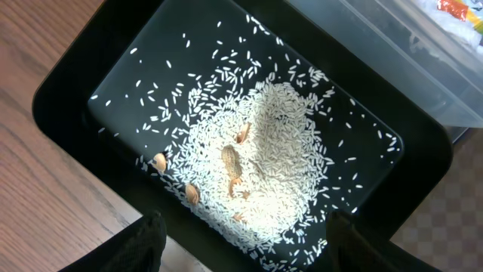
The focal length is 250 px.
the black tray seen at (63, 116) approach depth from the gripper tips	4.6 inches
the black tray seen at (63, 116) L/R of the gripper	Left
